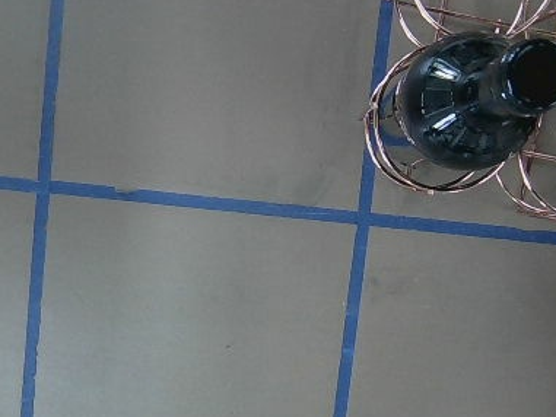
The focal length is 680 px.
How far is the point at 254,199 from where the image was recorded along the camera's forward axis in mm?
514

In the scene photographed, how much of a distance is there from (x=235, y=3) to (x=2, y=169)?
215mm

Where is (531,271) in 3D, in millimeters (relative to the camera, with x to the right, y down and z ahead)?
(192, 48, 507)

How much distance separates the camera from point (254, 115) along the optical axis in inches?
20.12

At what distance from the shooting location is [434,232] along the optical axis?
509mm

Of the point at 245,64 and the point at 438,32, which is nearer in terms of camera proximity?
the point at 438,32

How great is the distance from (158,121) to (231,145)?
5.7 cm

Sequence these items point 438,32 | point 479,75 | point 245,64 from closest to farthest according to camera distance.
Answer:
point 479,75
point 438,32
point 245,64

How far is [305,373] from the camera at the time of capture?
0.52 metres

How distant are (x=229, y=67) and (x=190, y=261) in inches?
5.83

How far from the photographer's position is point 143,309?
521mm

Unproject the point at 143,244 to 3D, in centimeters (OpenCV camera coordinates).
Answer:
(-10.2, 2.7, 51.9)

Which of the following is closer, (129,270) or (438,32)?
(438,32)

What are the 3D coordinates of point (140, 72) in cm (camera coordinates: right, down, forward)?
(-10.2, -10.1, 51.3)

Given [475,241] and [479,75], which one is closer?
[479,75]

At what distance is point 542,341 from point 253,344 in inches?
8.71

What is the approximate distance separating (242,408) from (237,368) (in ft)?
0.11

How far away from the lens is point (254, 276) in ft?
1.69

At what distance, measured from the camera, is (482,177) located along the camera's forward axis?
47.9 cm

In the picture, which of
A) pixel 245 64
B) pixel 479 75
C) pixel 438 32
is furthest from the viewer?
pixel 245 64

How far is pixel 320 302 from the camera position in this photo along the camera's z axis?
1.690 feet

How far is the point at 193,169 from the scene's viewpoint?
1.689 ft

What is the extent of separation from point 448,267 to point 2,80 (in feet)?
1.19
